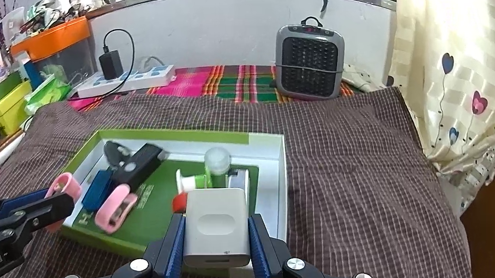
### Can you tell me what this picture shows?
A gripper holds a small white block over a green and white box of small items, on a bed or table covered with dark checked cloth, with a grey heater-like device and a power strip behind.

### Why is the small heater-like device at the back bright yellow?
It isn't yellow; the device at the back is grey with a dark grille.

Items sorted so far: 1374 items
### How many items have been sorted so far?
1374 items

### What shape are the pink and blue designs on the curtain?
They are heart-shaped.

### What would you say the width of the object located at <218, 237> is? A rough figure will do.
About 30 millimetres.

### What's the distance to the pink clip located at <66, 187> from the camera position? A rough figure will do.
About 149 millimetres.

